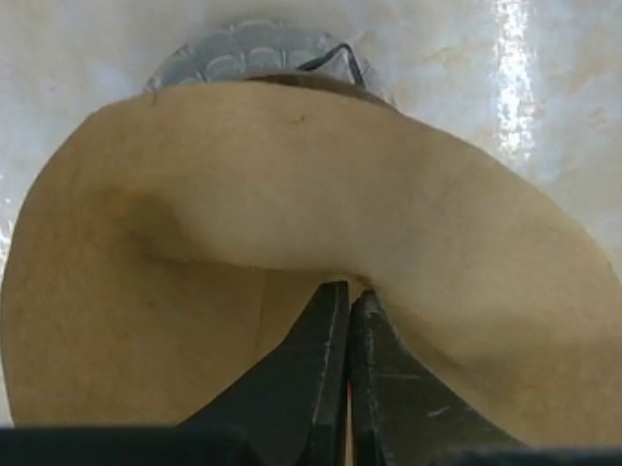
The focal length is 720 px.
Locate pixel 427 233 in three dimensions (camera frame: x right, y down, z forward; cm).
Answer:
(2.1, 0.0, 12.9)

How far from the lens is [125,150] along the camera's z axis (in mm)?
131

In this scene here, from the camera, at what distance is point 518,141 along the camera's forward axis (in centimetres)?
30.8

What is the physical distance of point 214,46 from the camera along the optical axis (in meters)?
0.28

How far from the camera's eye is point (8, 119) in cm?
28.6

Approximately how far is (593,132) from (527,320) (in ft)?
0.66

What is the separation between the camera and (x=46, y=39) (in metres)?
0.28

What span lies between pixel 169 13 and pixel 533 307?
19.9 cm

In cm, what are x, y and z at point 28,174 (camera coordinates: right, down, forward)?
(-11.4, -2.4, 29.3)

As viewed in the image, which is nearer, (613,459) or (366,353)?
(613,459)

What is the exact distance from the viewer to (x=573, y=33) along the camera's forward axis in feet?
0.97

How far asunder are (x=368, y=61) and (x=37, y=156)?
0.457ft

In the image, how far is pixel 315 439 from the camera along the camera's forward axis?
0.08m

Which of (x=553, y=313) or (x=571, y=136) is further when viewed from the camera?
(x=571, y=136)

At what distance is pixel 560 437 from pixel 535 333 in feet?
0.08

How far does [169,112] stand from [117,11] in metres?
0.17

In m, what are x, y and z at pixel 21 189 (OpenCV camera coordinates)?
(-0.118, -0.018, 0.295)

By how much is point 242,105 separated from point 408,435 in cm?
7.0

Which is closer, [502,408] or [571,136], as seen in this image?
[502,408]

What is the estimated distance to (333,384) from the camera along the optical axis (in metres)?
0.10

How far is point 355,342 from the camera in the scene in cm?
11.6

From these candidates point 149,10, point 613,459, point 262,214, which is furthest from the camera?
point 149,10

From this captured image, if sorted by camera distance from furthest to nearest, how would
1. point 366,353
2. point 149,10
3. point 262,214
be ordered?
point 149,10
point 262,214
point 366,353
